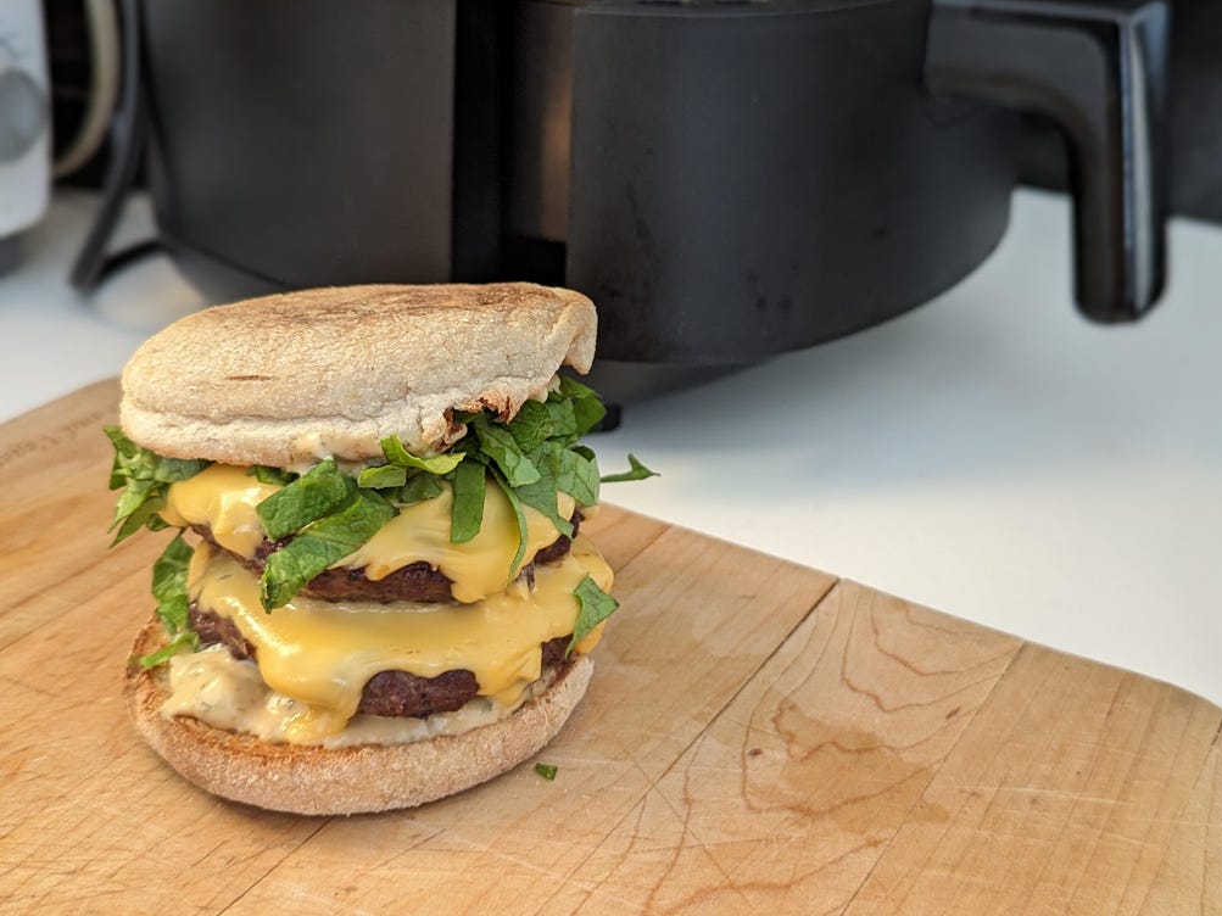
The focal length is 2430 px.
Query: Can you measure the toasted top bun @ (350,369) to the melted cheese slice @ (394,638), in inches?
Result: Approximately 2.2 in.
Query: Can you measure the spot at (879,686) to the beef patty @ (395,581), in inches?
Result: Approximately 4.4 in.
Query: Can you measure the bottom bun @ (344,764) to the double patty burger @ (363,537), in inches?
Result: Approximately 1.8 in.
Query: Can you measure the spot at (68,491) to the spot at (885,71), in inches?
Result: Approximately 8.6 in.
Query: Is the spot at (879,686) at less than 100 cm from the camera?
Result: Yes.
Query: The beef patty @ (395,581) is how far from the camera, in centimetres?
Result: Looks like 48.0 cm.
